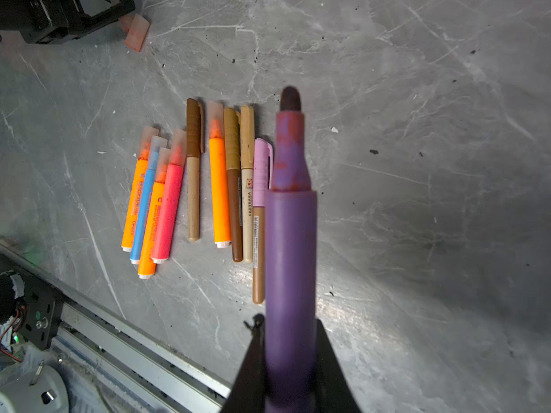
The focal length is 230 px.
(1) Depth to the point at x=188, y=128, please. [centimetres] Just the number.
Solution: 24.0
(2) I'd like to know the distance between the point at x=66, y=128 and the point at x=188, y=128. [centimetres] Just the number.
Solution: 23.2
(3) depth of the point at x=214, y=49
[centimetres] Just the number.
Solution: 24.4
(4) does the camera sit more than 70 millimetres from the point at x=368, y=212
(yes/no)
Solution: yes
